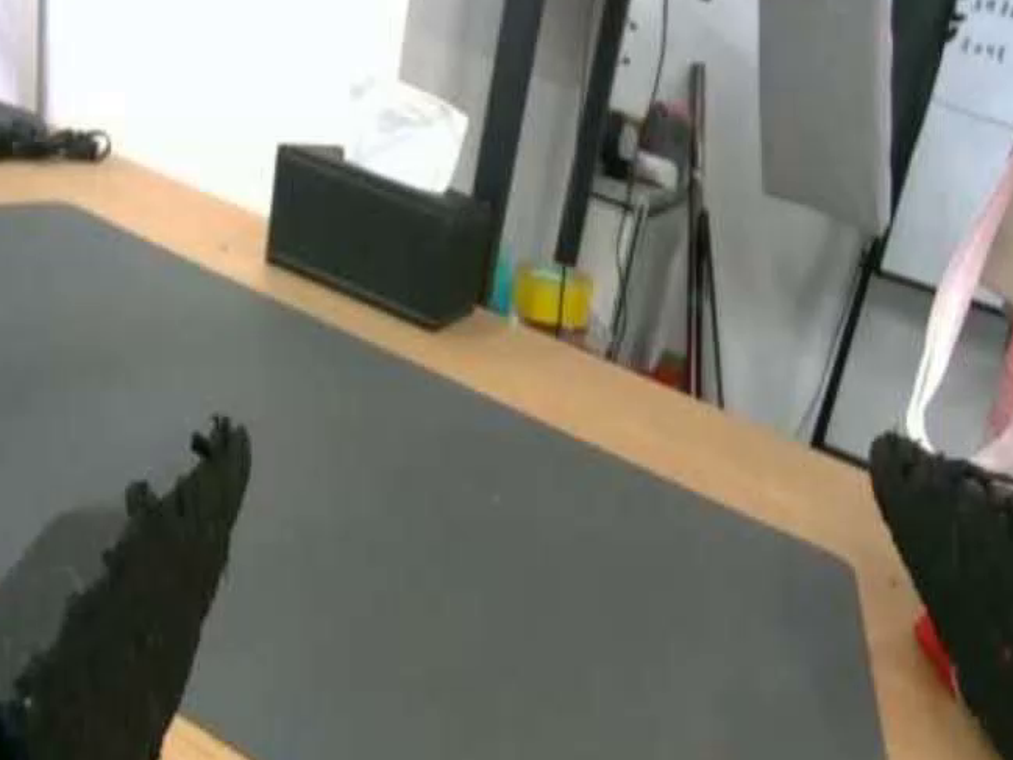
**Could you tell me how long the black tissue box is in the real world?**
23.8 centimetres

